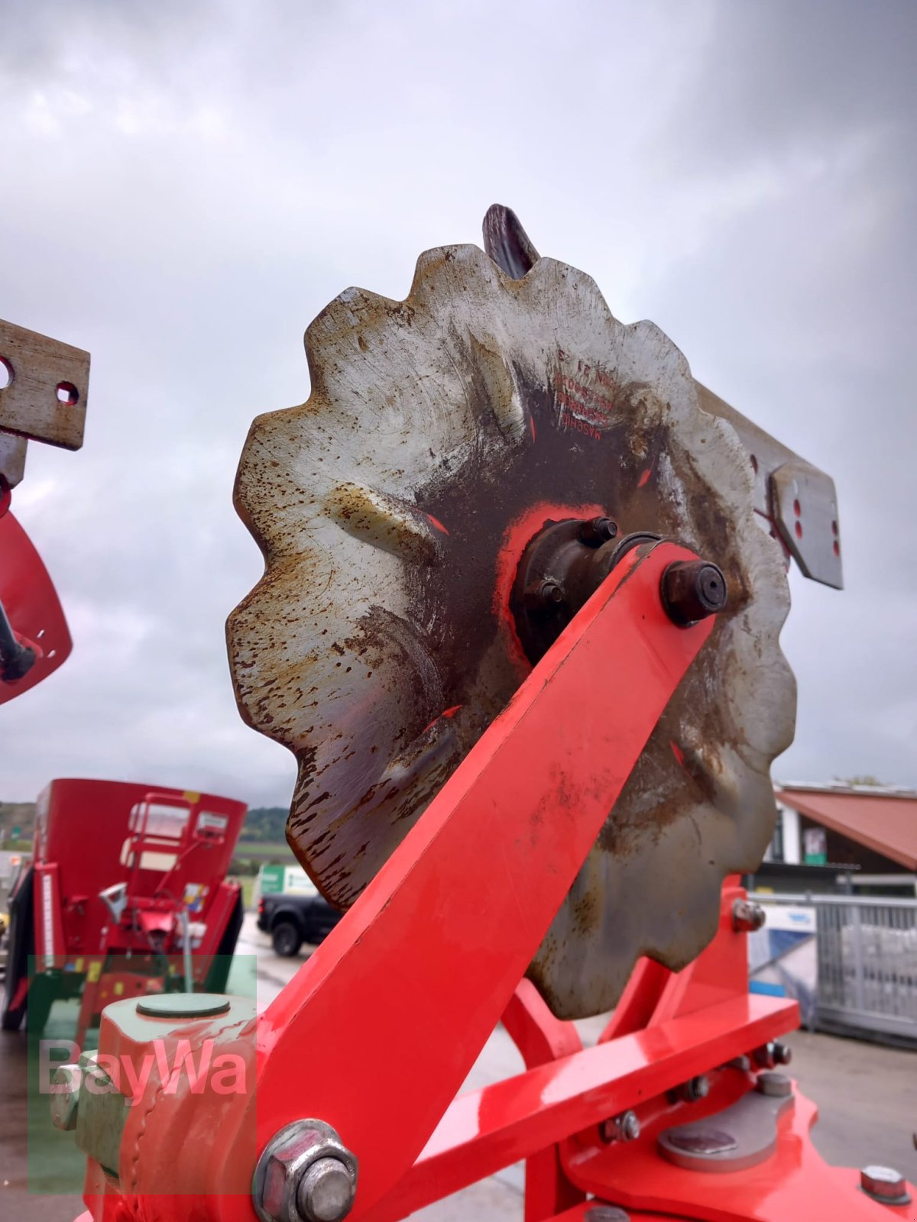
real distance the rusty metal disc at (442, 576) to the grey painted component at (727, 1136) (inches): 20
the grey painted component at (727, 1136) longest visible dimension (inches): 4
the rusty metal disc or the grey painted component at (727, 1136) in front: rusty metal disc
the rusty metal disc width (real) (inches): 18
